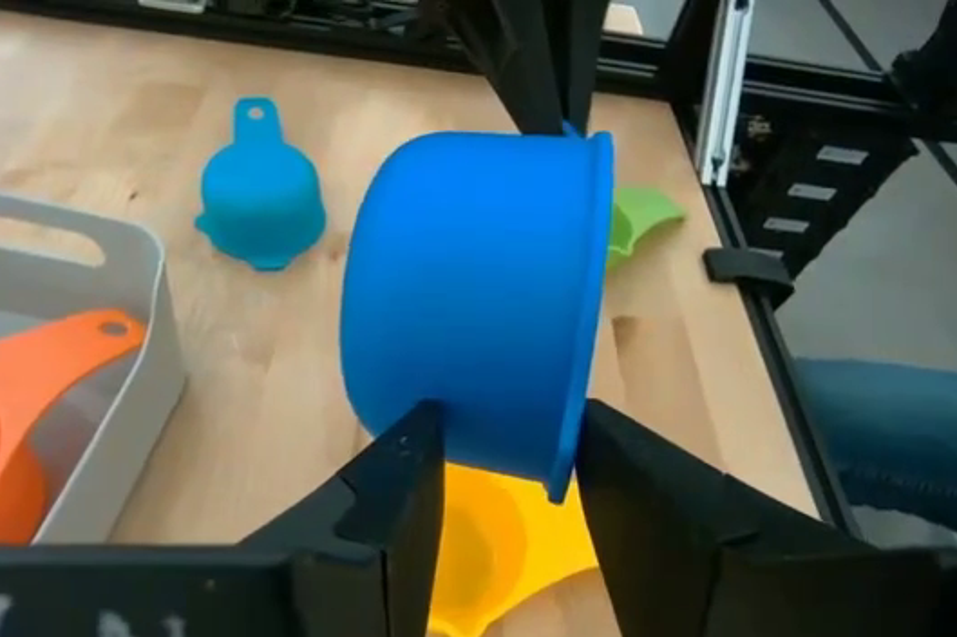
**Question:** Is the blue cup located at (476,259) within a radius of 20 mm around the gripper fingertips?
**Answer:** No

